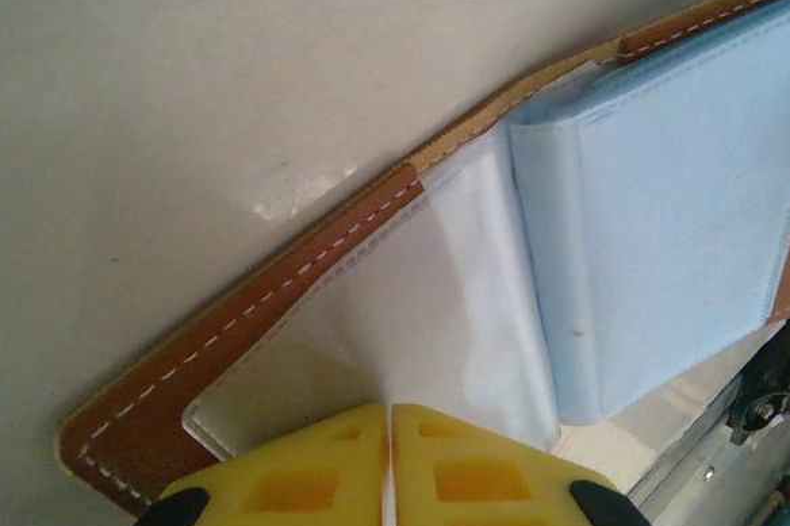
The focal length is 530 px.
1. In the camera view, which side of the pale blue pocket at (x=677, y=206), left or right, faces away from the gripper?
right
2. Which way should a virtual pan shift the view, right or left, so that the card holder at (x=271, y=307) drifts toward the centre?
left
